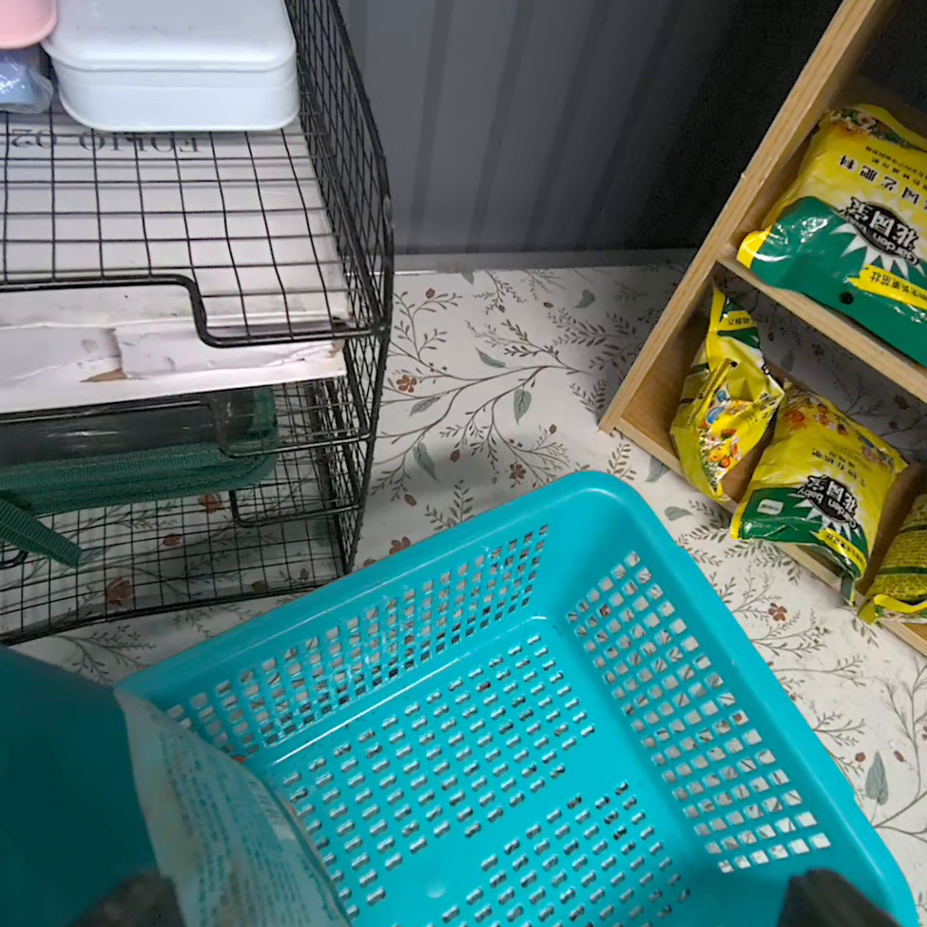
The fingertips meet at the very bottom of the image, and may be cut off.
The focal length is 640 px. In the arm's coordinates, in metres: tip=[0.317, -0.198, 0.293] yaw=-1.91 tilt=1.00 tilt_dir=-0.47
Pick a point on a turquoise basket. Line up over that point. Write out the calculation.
Turquoise basket: pixel (539, 749)
Going straight down, the gripper lands at: (371, 923)
Offset right in the picture ≈ 0.095 m
Offset up in the picture ≈ 0.085 m
Picture right, in the arm's axes = (cos(yaw), sin(yaw)) = (cos(-1.91), sin(-1.91)) = (-0.333, -0.943)
Picture up, in the arm's axes = (-sin(yaw), cos(yaw)) = (0.943, -0.333)
Move = offset right × picture right + offset up × picture up = 0.095 × (-0.333, -0.943) + 0.085 × (0.943, -0.333) = (0.049, -0.118) m
Target = tip + move = (0.317, -0.198) + (0.049, -0.118) = (0.366, -0.316) m
Distance to move = √(0.049² + (-0.118)²) = 0.128 m
Lined up before moving (within 0.02 m)? 0.128 ≥ 0.02, so no
